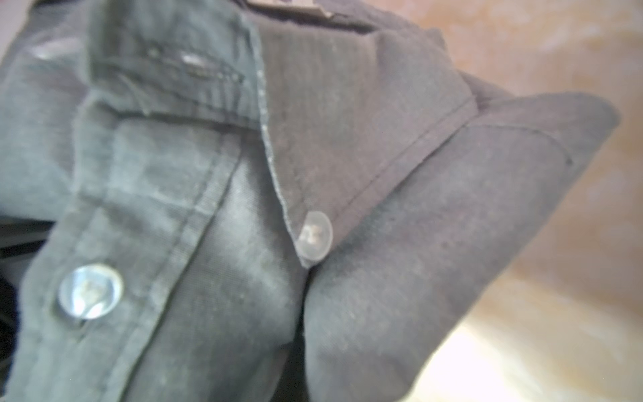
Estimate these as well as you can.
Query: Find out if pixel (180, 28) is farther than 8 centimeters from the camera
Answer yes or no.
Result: No.
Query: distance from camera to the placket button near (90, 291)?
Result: ~5.5 centimeters.
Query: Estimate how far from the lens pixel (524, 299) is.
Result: ~12.9 centimeters.
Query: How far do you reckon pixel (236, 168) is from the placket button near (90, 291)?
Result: ~4.5 centimeters.
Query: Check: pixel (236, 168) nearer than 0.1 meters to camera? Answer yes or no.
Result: Yes.
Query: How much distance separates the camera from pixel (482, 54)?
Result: ~15.4 centimeters.
